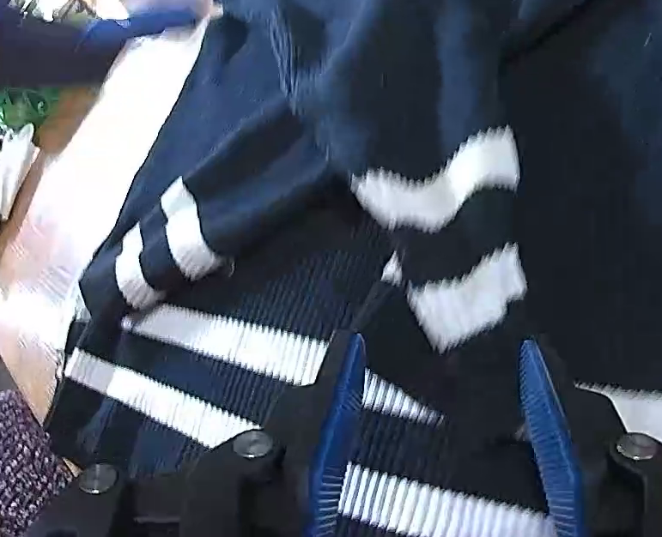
- larger camera distance the spot at pixel (290, 194) or the spot at pixel (481, 219): the spot at pixel (290, 194)
- viewer distance to the spot at pixel (638, 166): 0.136 metres
- distance camera to the spot at pixel (213, 139): 0.259 metres
- depth to the spot at pixel (543, 140): 0.159 metres
